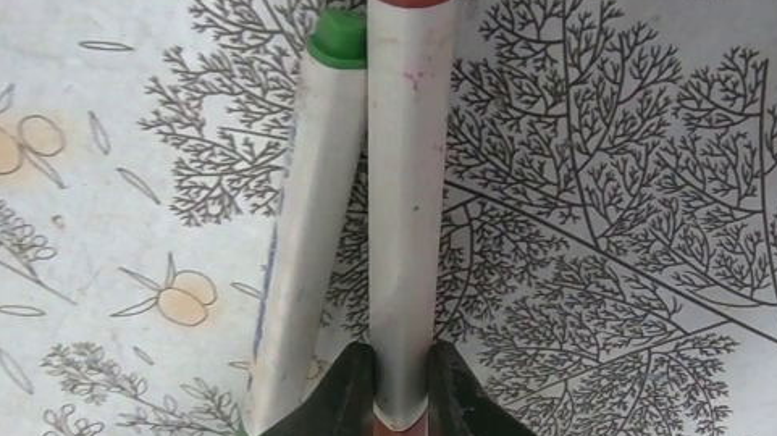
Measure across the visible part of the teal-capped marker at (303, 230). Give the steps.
True size ~ 1.1 cm
Edges: (277, 226), (337, 236)
Size in pixels = sqrt((337 - 277)**2 + (236 - 226)**2) = 61 px
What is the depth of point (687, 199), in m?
0.134
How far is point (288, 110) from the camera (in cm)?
12.7
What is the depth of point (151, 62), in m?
0.123
